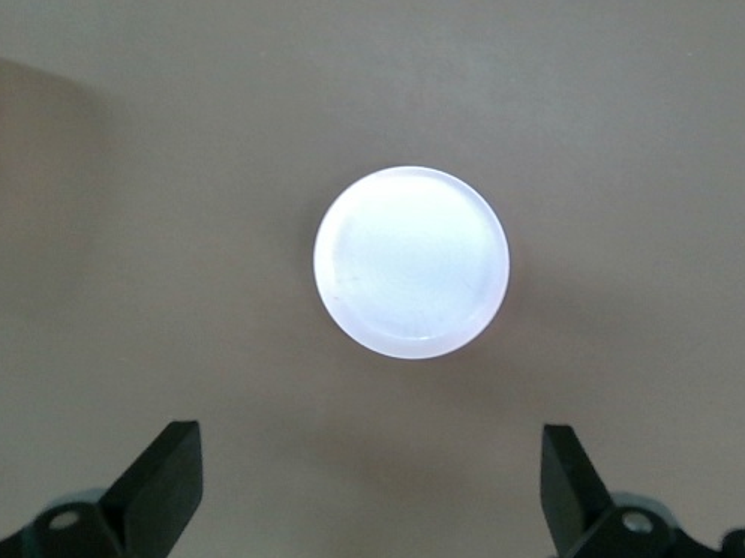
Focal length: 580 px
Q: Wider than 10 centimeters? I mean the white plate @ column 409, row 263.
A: Yep.
